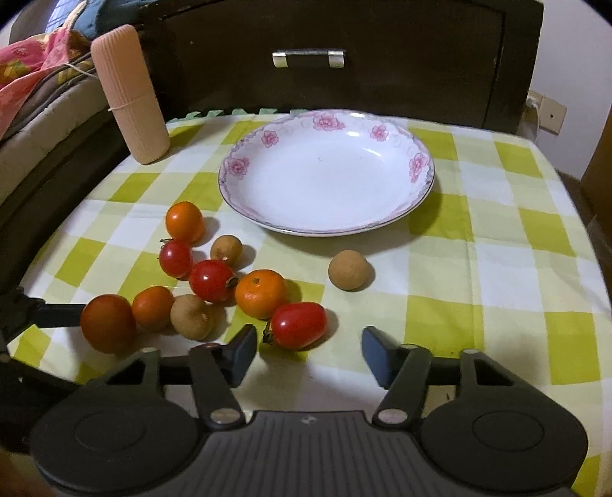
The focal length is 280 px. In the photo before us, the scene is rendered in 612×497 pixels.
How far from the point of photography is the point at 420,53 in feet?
0.782

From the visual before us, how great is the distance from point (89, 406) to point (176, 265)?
15.5 cm

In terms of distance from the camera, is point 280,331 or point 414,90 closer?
point 280,331

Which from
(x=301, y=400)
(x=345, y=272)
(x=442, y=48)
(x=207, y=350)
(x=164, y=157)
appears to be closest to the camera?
(x=207, y=350)

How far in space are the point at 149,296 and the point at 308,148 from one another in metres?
0.206

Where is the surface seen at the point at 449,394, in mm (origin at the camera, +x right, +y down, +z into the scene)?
(78, 72, 133)

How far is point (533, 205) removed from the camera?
0.694 feet

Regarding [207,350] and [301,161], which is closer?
[207,350]

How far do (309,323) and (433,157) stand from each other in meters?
0.223

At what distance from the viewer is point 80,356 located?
0.535ft

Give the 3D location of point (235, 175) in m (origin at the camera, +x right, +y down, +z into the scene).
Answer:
(-0.064, -0.079, 0.235)

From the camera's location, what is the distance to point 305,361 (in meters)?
0.162

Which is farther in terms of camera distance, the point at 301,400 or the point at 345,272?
the point at 345,272

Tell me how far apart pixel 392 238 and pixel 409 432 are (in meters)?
0.169

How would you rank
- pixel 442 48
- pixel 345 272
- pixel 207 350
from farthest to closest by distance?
pixel 442 48, pixel 345 272, pixel 207 350

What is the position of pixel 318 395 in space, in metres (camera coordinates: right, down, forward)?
(0.005, 0.073, 0.149)

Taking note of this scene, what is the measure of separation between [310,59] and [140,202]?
0.254 meters

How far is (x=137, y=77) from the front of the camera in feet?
0.729

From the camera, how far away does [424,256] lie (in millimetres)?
196

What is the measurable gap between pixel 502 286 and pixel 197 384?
0.660 feet

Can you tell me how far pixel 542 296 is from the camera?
16.1 centimetres

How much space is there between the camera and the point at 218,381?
7.1 centimetres

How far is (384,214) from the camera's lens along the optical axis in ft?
0.679
